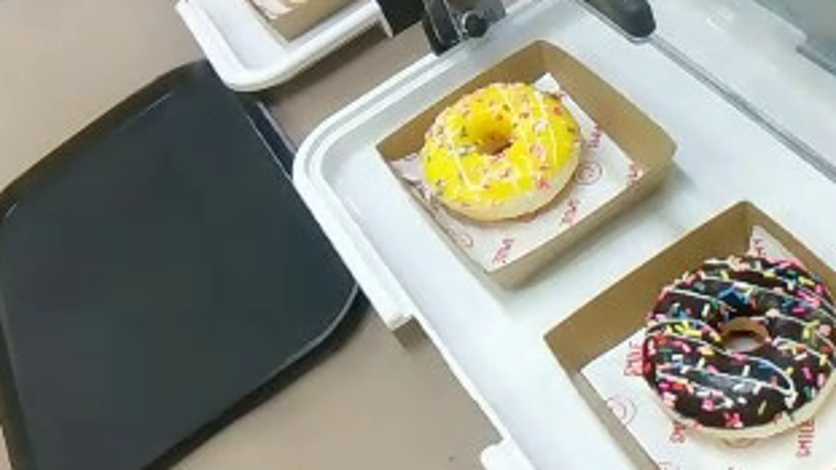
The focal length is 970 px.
[INFO] width of the yellow-glazed donut in scene (m): 0.093
